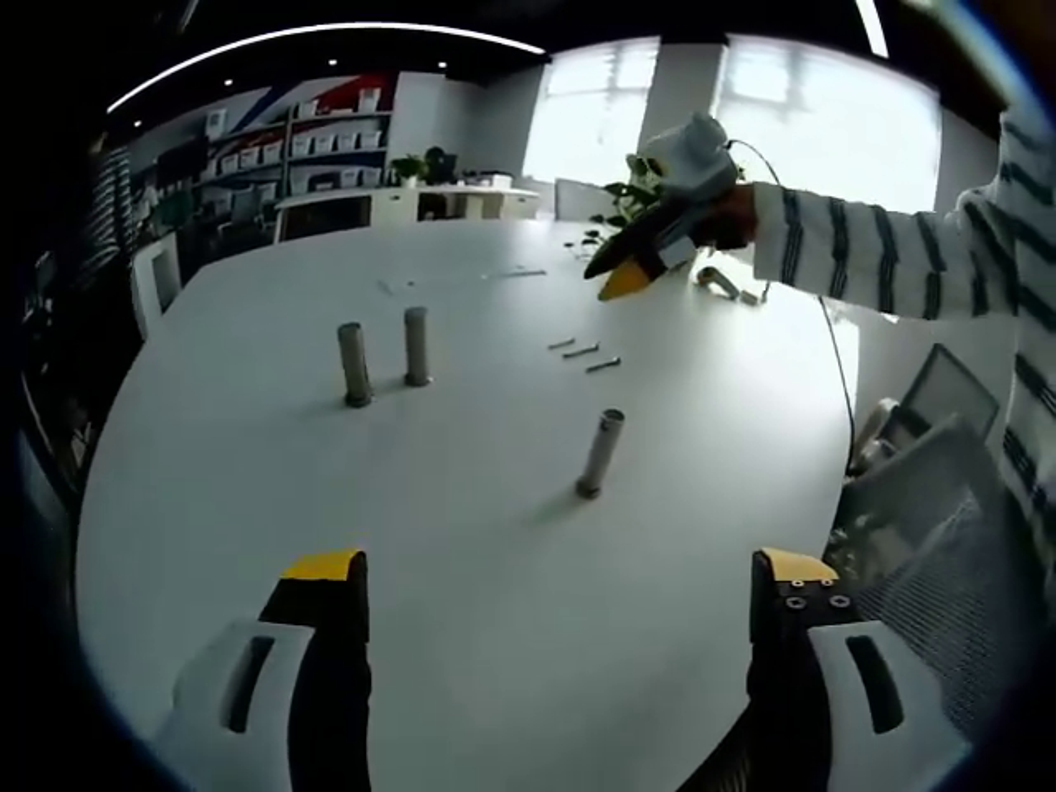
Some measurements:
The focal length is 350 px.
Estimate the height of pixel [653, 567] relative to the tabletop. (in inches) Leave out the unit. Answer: 0.0
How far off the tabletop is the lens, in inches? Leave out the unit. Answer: 7.0
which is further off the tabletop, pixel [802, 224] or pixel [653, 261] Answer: pixel [802, 224]
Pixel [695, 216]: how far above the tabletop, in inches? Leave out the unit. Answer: 6.9
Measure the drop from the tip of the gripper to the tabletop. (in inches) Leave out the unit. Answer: 2.5
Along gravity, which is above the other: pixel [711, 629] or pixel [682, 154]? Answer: pixel [682, 154]
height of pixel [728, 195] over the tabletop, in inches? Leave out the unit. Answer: 8.1
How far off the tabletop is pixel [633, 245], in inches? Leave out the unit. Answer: 5.1
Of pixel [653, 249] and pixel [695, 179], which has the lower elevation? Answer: pixel [653, 249]
